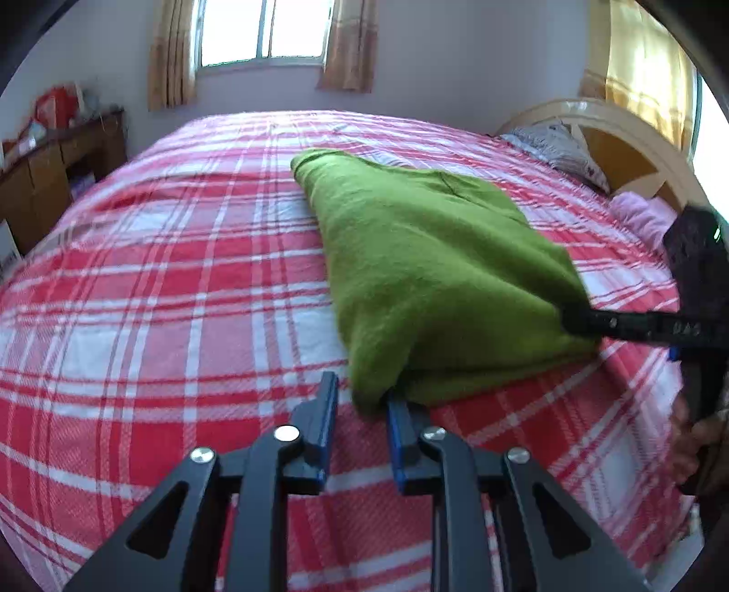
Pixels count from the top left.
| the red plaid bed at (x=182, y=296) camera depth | 6.1 in |
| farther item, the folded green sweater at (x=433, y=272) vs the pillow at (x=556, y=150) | The pillow |
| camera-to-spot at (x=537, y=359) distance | 5.6 in |
